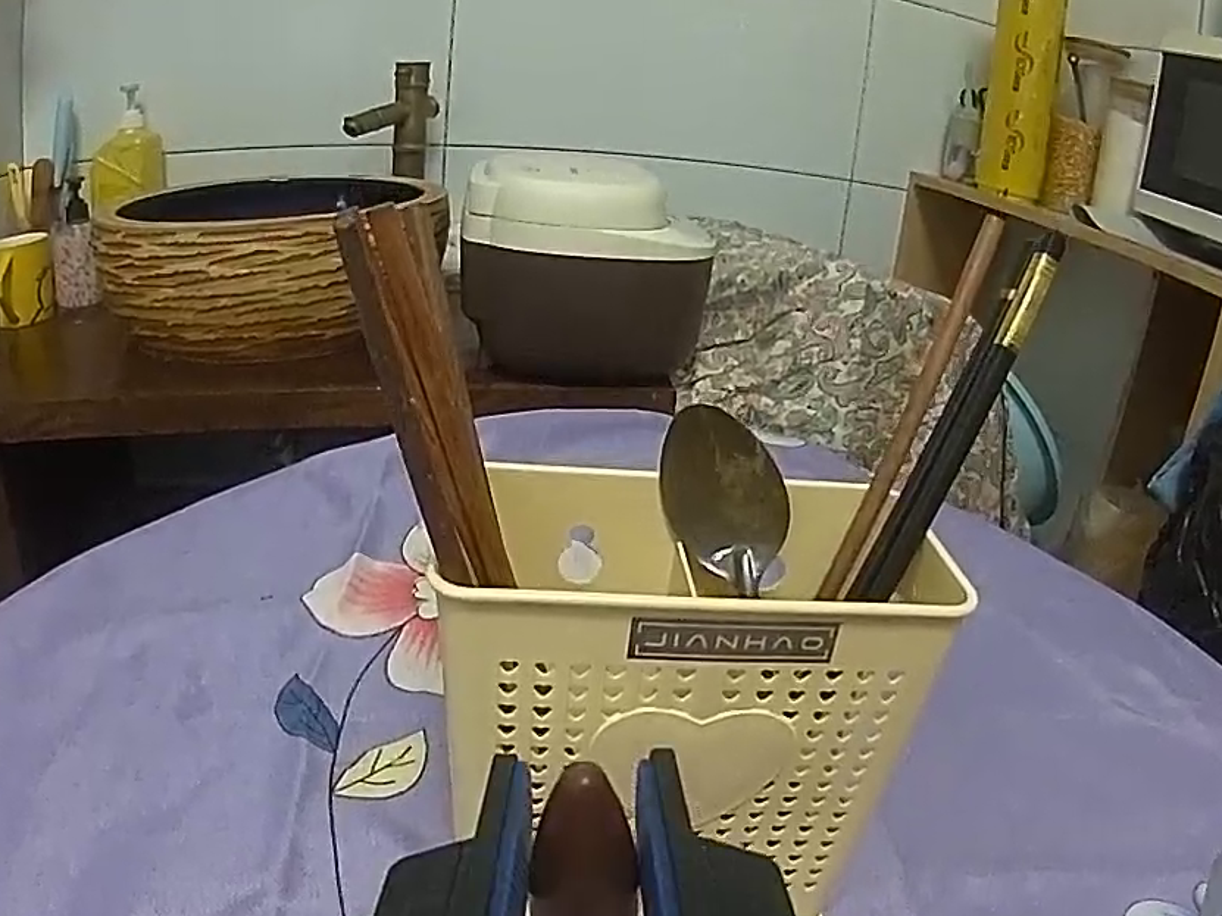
**With respect to the camera, is the brown wooden handle @ (x=580, y=879) moved farther or closer when it's brought to the cream basket @ (x=784, y=700)?**
farther

**Can you tell me if the brown wooden handle @ (x=580, y=879) is right or left of the cream basket @ (x=784, y=700) in this shot?**
left

**The brown wooden handle @ (x=580, y=879) won't move. To reach it, does the metal spoon @ (x=718, y=481) go up or down in the image?**
down

**To head to the metal spoon @ (x=718, y=481), should the cream basket @ (x=784, y=700) move down or up in the image?**
up

**Is the metal spoon @ (x=718, y=481) farther from the camera or closer to it than the brown wooden handle @ (x=580, y=879)?**
farther

**Is the metal spoon @ (x=718, y=481) less than 7 centimetres in width?**
yes

